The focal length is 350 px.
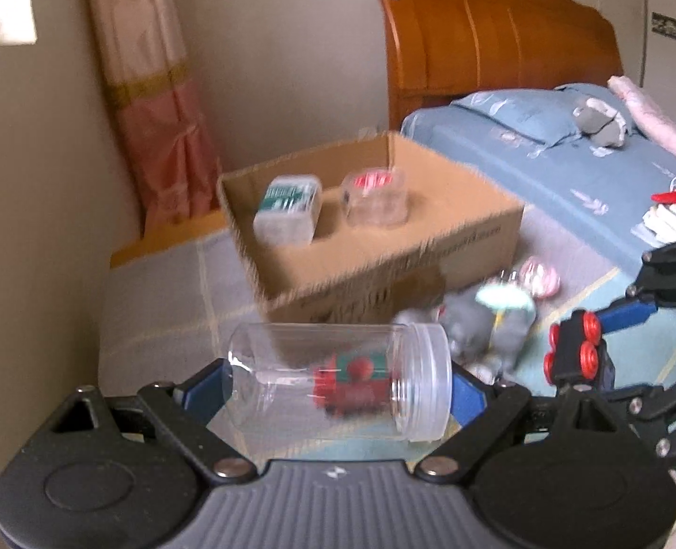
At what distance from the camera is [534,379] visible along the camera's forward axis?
0.243 m

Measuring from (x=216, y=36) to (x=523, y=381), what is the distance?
122.1cm

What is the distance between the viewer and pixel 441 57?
1.057 metres

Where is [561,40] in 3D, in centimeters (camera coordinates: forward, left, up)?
(116.9, -109.0, 114.6)

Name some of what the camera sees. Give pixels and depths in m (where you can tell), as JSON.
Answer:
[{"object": "white bottle", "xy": [288, 209], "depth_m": 0.352}, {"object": "grey elephant toy", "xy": [482, 322], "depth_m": 0.246}, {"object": "clear tub", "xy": [378, 195]}, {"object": "clear plastic jar", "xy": [335, 379]}, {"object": "open cardboard box", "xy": [387, 265], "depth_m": 0.251}, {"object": "wooden headboard", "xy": [491, 53], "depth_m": 1.105}]

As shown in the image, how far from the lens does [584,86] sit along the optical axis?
3.734 feet

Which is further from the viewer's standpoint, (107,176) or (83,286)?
(107,176)

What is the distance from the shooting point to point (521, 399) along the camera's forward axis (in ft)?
0.276

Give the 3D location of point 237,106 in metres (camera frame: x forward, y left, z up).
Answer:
(1.090, 0.348, 0.586)

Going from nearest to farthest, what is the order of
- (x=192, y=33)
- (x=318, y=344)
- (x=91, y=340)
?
(x=318, y=344), (x=91, y=340), (x=192, y=33)

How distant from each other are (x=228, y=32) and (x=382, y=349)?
120.2 cm

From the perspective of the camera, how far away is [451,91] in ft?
3.737

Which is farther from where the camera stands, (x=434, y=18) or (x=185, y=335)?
(x=434, y=18)

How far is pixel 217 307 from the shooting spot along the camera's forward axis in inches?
13.08

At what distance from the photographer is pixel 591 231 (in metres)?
0.590

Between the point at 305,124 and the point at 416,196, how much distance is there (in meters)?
0.952

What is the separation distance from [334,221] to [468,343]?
0.221 m

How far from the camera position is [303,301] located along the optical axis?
0.233 meters
